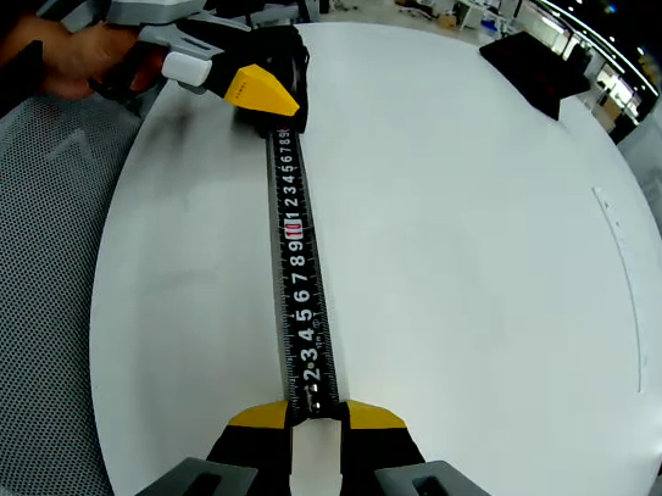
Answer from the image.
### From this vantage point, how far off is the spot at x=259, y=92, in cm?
~14.8 centimeters

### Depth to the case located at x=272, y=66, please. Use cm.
~15.7 centimeters

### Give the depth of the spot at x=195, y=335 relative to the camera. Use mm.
~132 millimeters

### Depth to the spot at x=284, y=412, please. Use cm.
~8.4 centimeters

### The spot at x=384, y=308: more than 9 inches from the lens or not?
no

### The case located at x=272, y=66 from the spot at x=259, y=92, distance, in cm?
~3.4 centimeters

